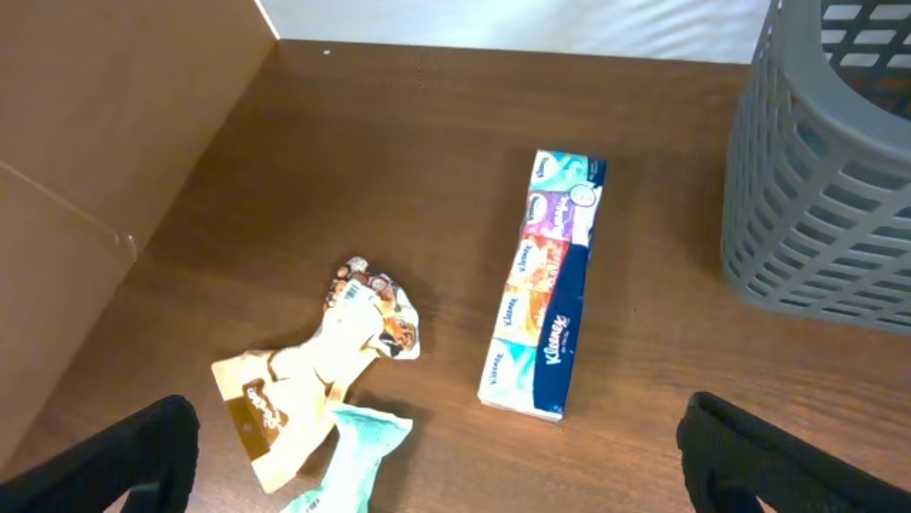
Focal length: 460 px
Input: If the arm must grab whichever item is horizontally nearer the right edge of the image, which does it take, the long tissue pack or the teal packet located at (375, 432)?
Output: The long tissue pack.
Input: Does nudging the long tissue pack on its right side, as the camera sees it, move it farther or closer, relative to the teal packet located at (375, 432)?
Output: Closer.
